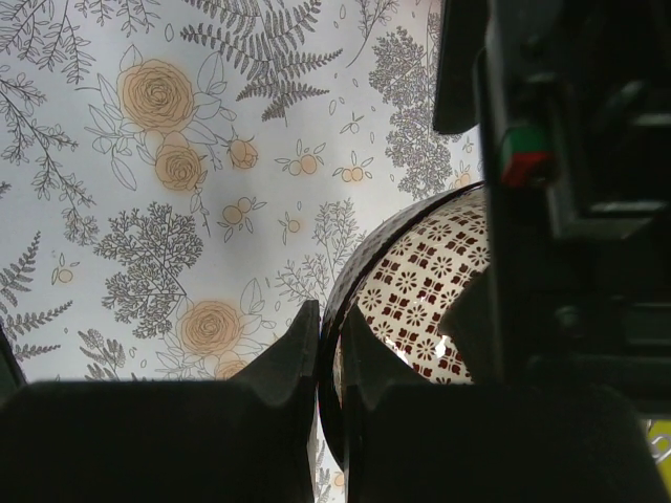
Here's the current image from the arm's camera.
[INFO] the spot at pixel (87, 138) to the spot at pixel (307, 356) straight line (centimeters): 21
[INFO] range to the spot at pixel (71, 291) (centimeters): 24
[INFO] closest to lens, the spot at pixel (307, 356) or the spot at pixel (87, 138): spot at pixel (307, 356)
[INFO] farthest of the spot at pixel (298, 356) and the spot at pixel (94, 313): spot at pixel (94, 313)
